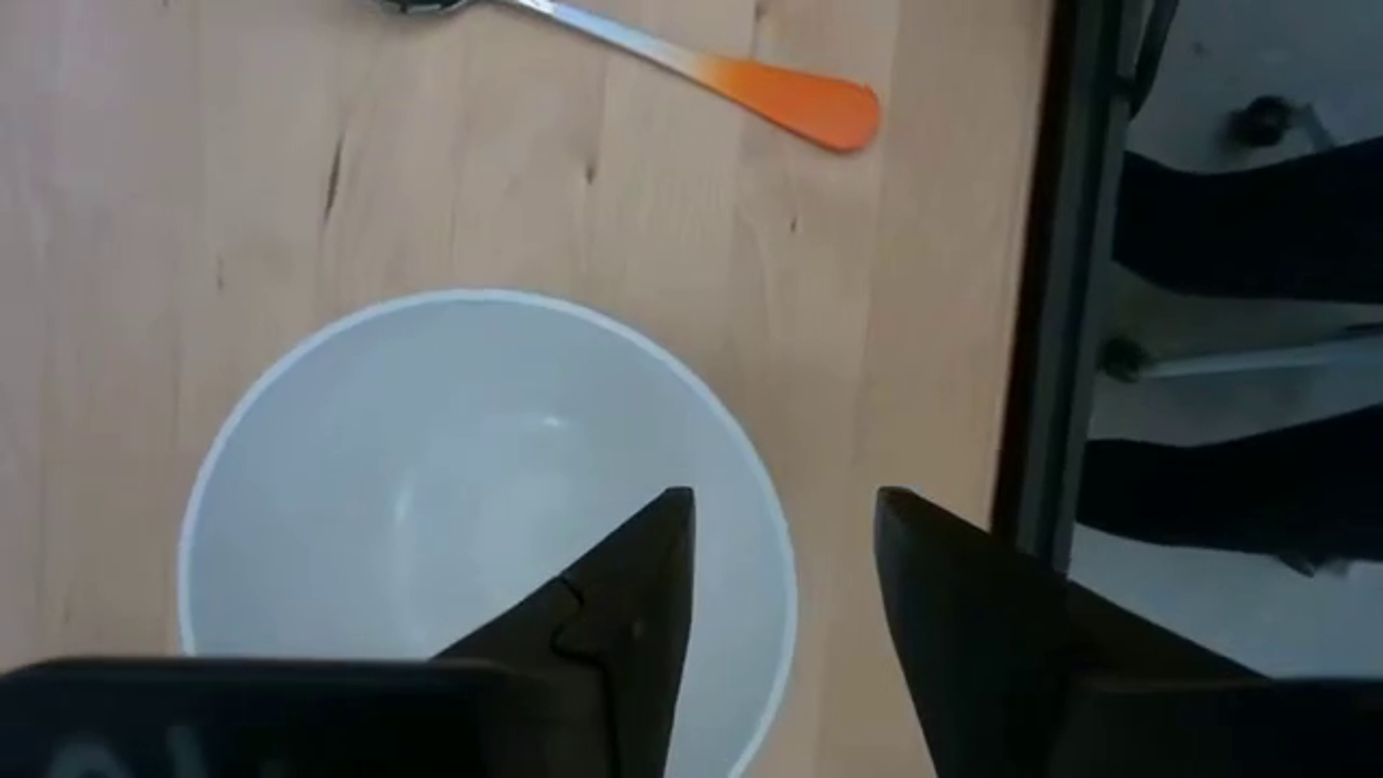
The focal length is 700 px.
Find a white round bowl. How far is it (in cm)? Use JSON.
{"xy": [433, 498], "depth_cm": 23.2}
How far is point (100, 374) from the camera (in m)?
0.23
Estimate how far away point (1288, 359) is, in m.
0.82
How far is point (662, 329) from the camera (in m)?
0.23
